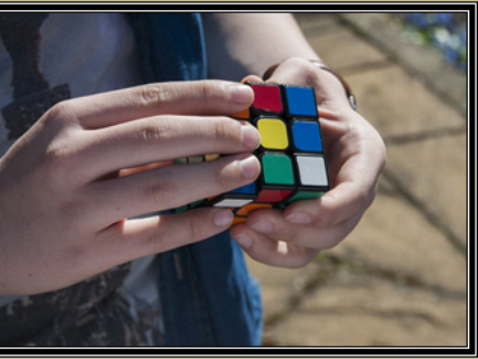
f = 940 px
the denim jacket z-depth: 560 mm
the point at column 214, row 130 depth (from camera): 426 mm
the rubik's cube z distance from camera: 469 mm
